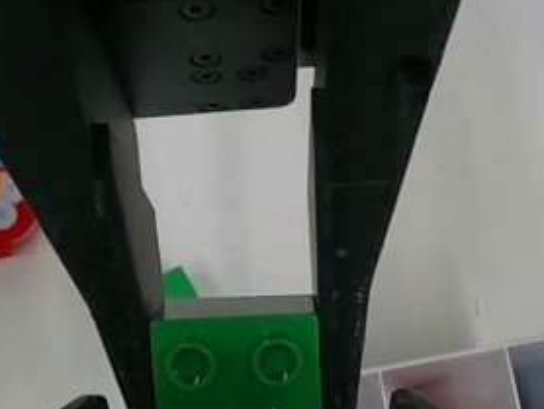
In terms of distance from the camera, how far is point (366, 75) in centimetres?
12.3

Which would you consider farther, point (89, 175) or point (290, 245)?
point (290, 245)

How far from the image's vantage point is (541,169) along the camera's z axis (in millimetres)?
491

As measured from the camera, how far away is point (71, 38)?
0.401 feet

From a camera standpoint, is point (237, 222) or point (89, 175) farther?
point (237, 222)

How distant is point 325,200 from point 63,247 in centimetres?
4.7

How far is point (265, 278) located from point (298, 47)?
282 mm

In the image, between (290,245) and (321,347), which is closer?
(321,347)

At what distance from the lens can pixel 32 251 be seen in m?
0.419

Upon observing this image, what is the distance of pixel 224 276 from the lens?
1.416 ft

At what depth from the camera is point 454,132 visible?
1.610 ft

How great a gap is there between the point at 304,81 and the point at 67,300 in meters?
0.193

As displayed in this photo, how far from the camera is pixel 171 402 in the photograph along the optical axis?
14.4cm

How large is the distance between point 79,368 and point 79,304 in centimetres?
3.5

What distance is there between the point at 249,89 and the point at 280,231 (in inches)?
10.77

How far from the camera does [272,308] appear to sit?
0.151m

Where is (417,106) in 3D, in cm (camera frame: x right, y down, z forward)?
(2.3, -1.5, 12.7)

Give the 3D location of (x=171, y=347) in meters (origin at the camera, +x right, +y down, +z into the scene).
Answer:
(-0.019, 0.027, 0.144)

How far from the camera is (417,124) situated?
12.9cm

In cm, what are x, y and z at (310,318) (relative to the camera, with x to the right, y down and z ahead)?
(0.7, 2.1, 14.3)

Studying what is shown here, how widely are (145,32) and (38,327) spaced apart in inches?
11.38
